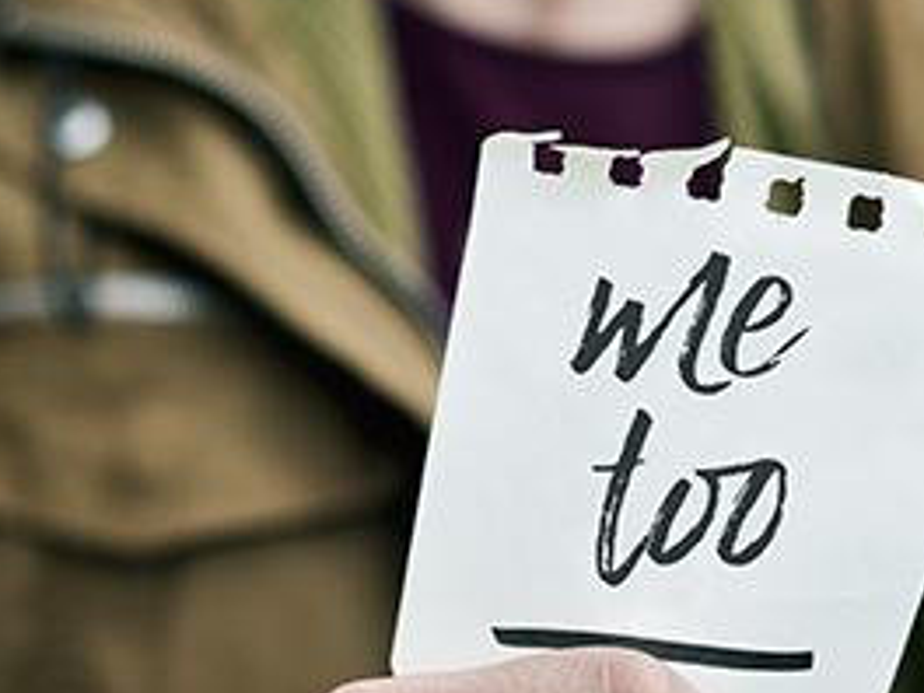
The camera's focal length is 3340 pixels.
The segment joining the surface at (x=211, y=572) and the paper note at (x=701, y=428) has a length of 24.5 cm.
The 3D distance between the surface at (x=617, y=229) and the surface at (x=85, y=236) comes to 26.2 cm.
From where the picture was taken, the paper note is about 56.5 cm away.
Between the surface at (x=617, y=229) and the surface at (x=85, y=236), the one that comes first in depth is the surface at (x=617, y=229).
Along the camera's viewing axis, the surface at (x=211, y=572) is 78.5 cm out.
